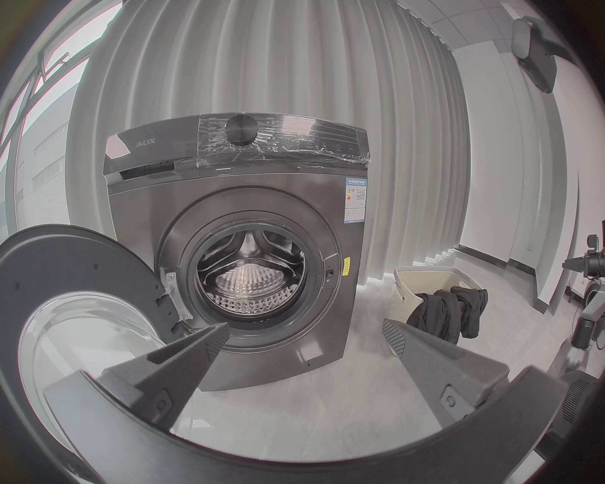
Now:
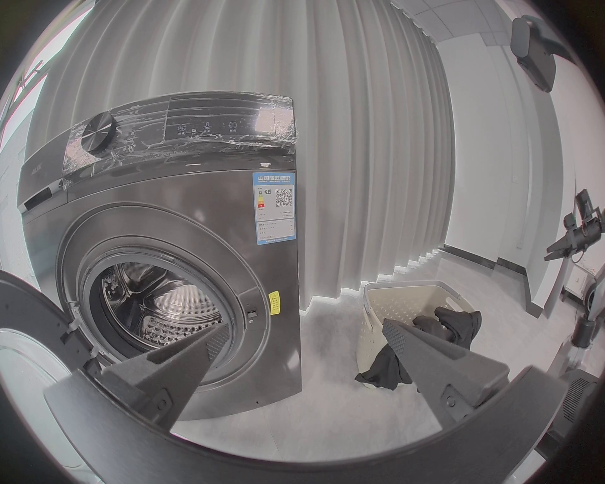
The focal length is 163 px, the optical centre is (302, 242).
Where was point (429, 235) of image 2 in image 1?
[445, 235]
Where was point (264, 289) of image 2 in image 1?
[342, 255]
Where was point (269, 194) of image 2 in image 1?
[353, 191]
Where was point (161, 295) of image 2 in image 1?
[225, 273]
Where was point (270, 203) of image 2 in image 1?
[353, 197]
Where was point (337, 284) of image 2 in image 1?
[365, 272]
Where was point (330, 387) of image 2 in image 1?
[365, 355]
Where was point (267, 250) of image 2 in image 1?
[348, 227]
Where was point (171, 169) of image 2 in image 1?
[300, 168]
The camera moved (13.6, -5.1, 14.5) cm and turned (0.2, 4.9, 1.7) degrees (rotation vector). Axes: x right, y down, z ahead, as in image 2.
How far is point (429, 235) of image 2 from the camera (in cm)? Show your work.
Same point in image 1: (445, 235)
Lens distortion: too large to triangulate
Depth ≈ 141.9 cm
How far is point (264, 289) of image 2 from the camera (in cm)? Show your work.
Same point in image 1: (342, 255)
Lens distortion: small
With the camera's turn undone = (342, 255) rotated by (-0.2, -4.9, -1.7) degrees = (328, 254)
Disparity in x = 328 - 264 = 64 px
Pixels from centre = 328 - 302 = 26 px
Depth = (focal length × move right - pixels from centre × move ahead) / disparity = (163 × 13.6 - 26 × 14.5) / 64 = (2216.8 - 377) / 64 = 1839.8 / 64 = 28.7 cm
